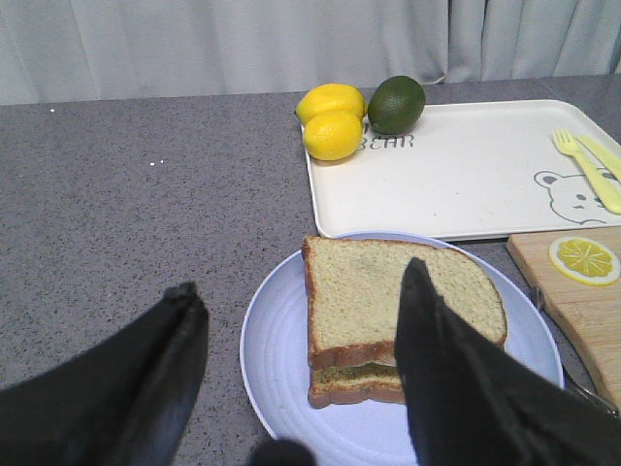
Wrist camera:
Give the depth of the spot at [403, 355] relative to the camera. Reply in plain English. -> The camera is 11.2 centimeters from the spot at [403, 355].
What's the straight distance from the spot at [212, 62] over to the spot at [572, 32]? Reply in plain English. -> The distance is about 54.0 centimeters.
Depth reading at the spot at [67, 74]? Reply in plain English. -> I'd say 67.8 centimeters.
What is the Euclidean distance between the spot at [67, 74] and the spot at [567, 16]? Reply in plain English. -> Straight line: 72.7 centimeters.
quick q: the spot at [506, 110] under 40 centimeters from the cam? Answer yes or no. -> no
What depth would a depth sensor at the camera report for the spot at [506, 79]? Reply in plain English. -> The depth is 75.9 centimeters.
